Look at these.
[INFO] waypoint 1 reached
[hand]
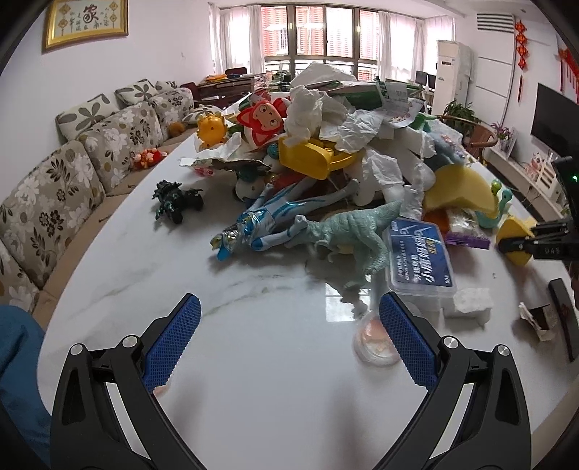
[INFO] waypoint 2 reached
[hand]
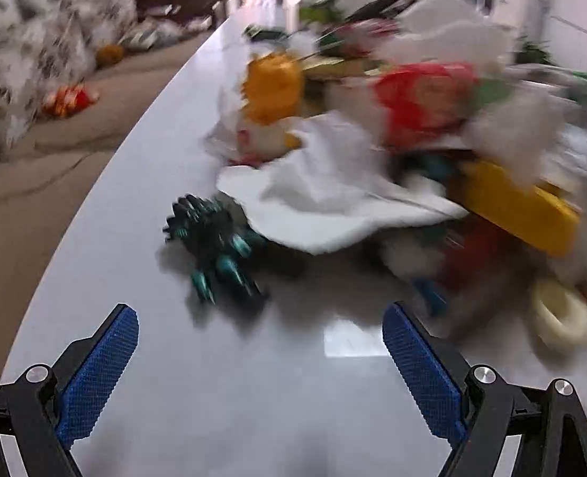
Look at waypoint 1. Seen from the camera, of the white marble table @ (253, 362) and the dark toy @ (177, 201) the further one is the dark toy.
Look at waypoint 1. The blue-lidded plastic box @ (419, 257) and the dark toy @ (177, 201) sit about 276 mm from each other.
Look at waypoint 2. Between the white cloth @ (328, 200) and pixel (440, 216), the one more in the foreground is pixel (440, 216).
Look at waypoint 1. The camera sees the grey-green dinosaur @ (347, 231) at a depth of 172 mm.
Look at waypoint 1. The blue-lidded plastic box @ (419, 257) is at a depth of 165 mm.
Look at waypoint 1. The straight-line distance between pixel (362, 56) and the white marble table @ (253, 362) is 5096 mm.
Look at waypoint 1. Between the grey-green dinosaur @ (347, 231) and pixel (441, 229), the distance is 112 mm.
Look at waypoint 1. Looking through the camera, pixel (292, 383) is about 127 mm away.
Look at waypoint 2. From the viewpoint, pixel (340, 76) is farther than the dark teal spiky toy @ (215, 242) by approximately 47 mm.
